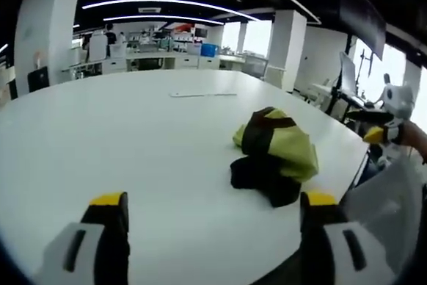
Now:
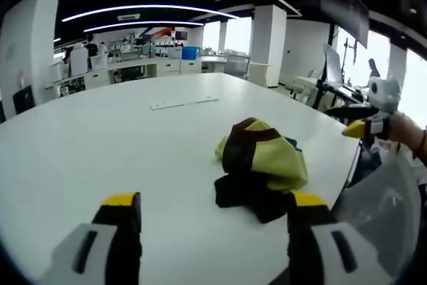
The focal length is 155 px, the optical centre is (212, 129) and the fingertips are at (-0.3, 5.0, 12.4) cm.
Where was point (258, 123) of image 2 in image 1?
[277, 111]
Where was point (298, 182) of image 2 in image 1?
[310, 171]
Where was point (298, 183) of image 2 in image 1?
[309, 172]
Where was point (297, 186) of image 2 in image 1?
[308, 175]
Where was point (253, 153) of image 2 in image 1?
[270, 138]
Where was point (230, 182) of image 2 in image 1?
[245, 166]
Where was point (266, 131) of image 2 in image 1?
[284, 119]
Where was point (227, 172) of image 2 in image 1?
[246, 154]
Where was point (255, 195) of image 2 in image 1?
[269, 179]
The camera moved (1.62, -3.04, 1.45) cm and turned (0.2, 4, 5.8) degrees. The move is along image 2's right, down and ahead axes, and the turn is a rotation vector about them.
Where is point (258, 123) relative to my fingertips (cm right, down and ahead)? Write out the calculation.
Same point in image 1: (277, 111)
Lens distortion: small
Corrected for the turn = (277, 111) rotated by (-0.2, -4, -5.8) degrees = (263, 106)
Parallax in y = 106 - 123 = -17 px
Pixels from centre = 106 - 129 = -23 px
Depth = (focal length * move down - pixels from centre * move ahead) / parallax = (155 * (-3.04) - (-23) * 1.45) / (-17) = (-471.2 - (-33.35)) / (-17) = -437.85 / (-17) = 25.8 cm
Right of the camera: about 7.9 cm
Down from the camera: about -1.0 cm
Offset = (right, down, depth) - fingertips = (7.9, -1.0, 25.8) - (-0.3, 5.0, 12.4) = (8.2, -6.0, 13.4) cm
Between the fingers? no
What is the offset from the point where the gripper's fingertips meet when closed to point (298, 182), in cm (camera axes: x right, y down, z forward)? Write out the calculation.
Same point in image 1: (310, 171)
Lens distortion: too large to triangulate
Estimated depth: about 21.3 cm
Right of the camera: about 14.1 cm
Down from the camera: about 8.7 cm
Offset = (right, down, depth) - fingertips = (14.1, 8.7, 21.3) - (-0.3, 5.0, 12.4) = (14.4, 3.7, 8.9) cm
Between the fingers? no
